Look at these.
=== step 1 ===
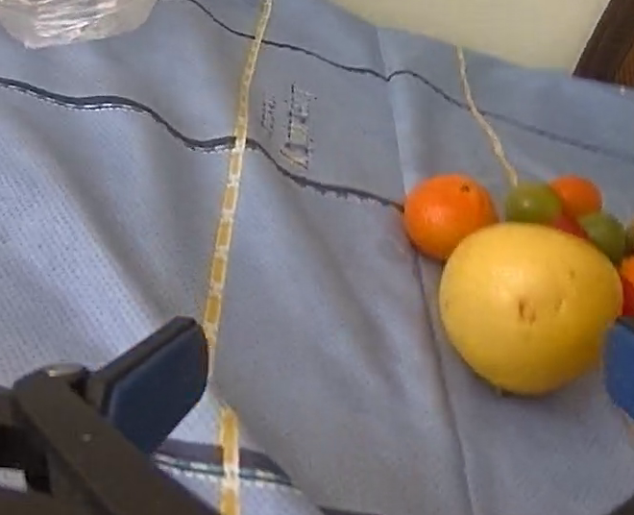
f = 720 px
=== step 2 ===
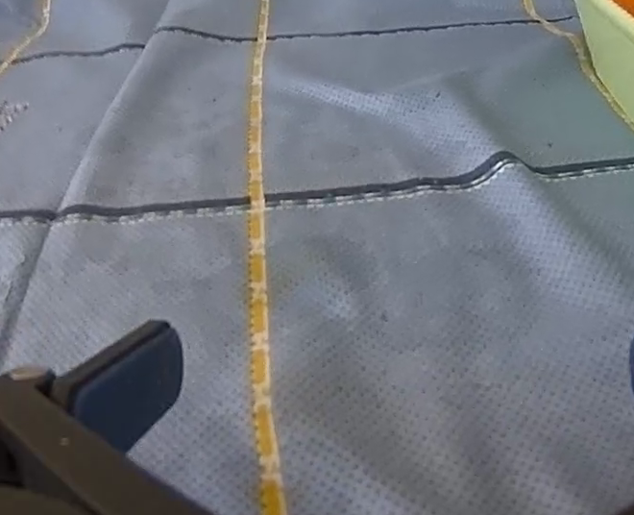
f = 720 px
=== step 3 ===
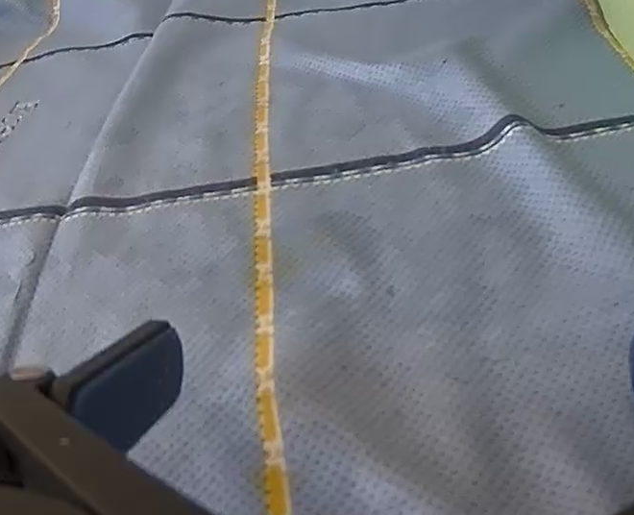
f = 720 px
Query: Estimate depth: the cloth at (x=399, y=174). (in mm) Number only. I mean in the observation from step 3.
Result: 227
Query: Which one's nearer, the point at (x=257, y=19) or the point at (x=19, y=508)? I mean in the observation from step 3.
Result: point at (x=19, y=508)
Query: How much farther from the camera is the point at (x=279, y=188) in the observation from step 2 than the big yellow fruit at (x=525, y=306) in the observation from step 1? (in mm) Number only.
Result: 34
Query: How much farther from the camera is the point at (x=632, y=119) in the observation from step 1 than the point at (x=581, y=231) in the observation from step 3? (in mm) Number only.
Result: 330
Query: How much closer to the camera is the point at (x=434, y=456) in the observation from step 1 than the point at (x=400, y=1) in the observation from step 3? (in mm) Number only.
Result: 146
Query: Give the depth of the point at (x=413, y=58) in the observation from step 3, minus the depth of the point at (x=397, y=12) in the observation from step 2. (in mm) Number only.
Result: -104
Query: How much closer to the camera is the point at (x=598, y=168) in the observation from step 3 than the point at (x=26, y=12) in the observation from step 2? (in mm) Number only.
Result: 216
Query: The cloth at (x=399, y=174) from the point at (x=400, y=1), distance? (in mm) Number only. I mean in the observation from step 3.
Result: 167
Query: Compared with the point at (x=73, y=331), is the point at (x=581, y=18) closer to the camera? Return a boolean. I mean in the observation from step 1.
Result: False
